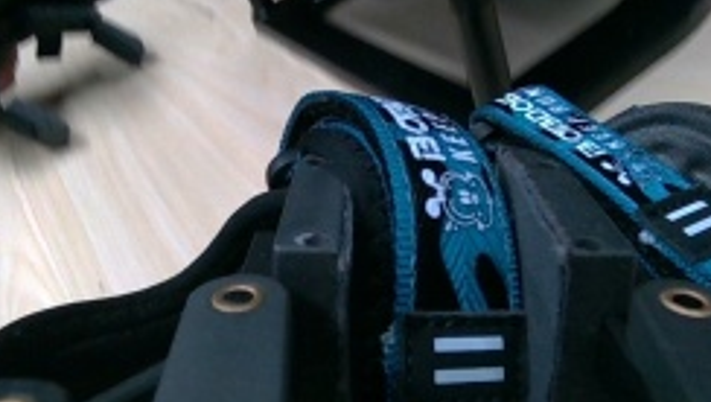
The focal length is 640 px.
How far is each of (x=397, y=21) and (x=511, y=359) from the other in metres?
0.326

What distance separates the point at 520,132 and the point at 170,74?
0.370 meters

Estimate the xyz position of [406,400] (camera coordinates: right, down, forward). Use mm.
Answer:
(6, 25, 82)

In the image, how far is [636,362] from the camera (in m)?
0.067

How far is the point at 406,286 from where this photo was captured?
8.3 centimetres

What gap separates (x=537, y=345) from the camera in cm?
8.0

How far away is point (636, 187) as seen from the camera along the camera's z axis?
0.313ft

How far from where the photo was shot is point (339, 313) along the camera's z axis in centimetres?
7.6

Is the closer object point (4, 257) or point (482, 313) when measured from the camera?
point (482, 313)

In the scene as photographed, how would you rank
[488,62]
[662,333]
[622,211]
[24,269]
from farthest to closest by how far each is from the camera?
[24,269]
[488,62]
[622,211]
[662,333]

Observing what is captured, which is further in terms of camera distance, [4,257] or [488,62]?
[4,257]

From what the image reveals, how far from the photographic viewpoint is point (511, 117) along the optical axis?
12.3 cm

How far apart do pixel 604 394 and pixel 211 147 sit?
1.004ft

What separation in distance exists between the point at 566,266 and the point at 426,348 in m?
0.021

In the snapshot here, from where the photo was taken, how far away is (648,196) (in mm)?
94

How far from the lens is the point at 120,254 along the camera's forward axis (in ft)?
1.028

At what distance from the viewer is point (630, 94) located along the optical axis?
0.271 m

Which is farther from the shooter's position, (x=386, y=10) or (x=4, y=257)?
(x=386, y=10)

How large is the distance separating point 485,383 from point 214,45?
414 millimetres

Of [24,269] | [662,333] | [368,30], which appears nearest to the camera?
[662,333]

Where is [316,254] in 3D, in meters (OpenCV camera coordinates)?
(-0.005, 0.006, 0.075)

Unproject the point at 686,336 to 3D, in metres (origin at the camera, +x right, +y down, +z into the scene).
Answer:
(0.033, 0.013, 0.063)

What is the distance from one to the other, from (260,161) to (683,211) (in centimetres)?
25.6
